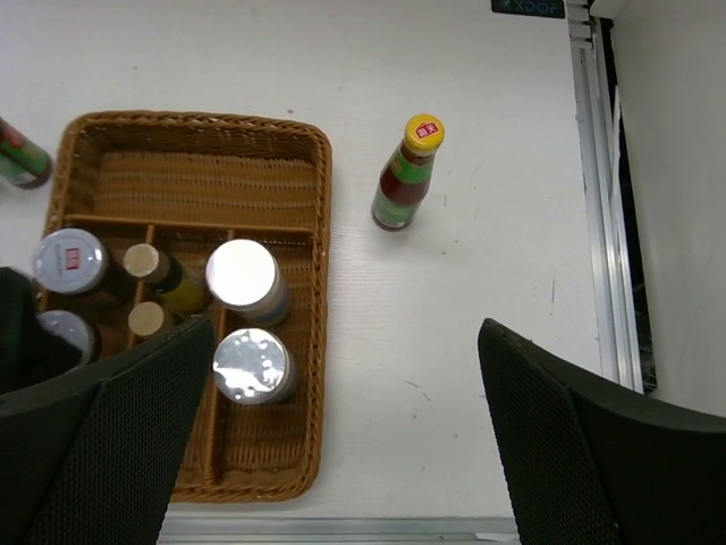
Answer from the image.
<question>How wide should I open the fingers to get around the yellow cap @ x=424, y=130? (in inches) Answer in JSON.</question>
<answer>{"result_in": 1.3}</answer>
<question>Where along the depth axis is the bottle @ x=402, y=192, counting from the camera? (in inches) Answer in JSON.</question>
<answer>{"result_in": 17.5}</answer>
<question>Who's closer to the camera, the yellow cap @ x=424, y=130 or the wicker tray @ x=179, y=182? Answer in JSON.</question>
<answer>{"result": "yellow cap"}</answer>
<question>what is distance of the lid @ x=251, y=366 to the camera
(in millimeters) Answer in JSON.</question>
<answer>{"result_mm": 347}</answer>
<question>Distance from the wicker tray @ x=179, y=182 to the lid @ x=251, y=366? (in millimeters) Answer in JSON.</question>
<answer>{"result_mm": 293}</answer>
